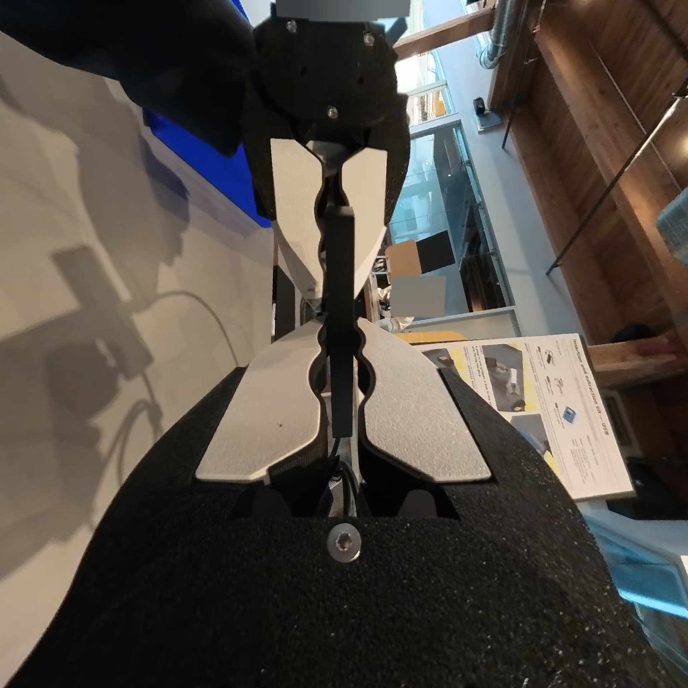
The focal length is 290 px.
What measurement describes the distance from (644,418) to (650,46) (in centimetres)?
354.3

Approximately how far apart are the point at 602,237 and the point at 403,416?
4813 millimetres

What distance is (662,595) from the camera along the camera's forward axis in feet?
7.637

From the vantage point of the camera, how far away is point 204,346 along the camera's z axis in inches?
14.65

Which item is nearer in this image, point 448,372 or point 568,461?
point 448,372

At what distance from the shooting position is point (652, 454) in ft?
9.816

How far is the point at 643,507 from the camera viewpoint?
2641mm

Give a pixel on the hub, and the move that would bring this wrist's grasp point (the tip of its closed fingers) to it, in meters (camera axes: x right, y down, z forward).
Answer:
[338,268], offset (-0.002, -0.017, -0.040)

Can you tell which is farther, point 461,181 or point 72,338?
point 461,181

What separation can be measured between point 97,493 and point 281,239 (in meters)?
0.248

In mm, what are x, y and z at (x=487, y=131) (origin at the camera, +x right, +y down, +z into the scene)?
(2412, -3577, 4863)

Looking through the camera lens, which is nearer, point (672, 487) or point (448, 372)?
point (448, 372)

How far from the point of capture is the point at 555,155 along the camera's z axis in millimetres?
4186

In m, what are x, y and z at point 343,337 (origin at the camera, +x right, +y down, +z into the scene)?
(0.000, -0.003, 0.117)

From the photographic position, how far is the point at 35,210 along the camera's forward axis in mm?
215

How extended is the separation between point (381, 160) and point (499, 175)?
5.619 meters

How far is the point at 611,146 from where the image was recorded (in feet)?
9.256

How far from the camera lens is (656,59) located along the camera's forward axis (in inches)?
101.07
